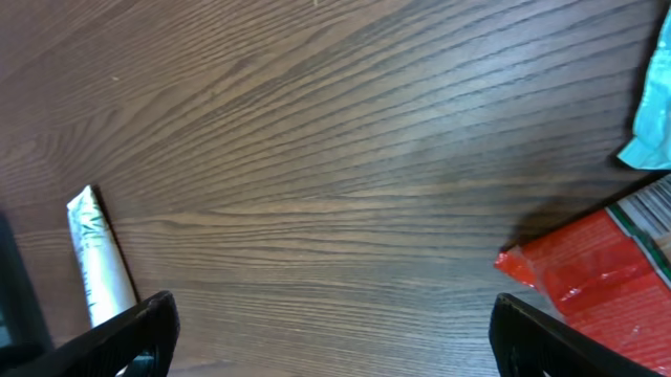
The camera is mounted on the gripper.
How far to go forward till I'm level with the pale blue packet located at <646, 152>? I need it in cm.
8.6
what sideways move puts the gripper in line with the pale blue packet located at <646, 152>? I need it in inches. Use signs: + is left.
-6.0
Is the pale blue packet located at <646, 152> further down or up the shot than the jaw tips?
up
